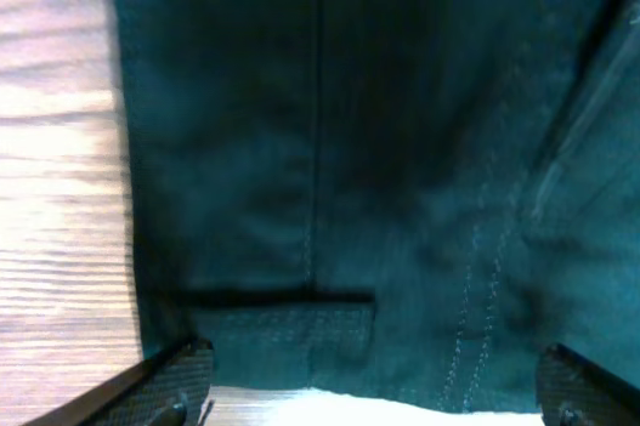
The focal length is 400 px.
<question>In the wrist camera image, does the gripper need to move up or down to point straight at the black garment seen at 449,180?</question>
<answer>Up.</answer>
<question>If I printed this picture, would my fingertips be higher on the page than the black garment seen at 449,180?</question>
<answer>No.</answer>
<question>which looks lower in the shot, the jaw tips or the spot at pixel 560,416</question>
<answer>The spot at pixel 560,416.</answer>
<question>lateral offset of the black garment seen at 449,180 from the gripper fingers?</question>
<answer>Right 20 mm.</answer>
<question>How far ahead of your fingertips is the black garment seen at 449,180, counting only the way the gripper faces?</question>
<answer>About 27 mm.</answer>
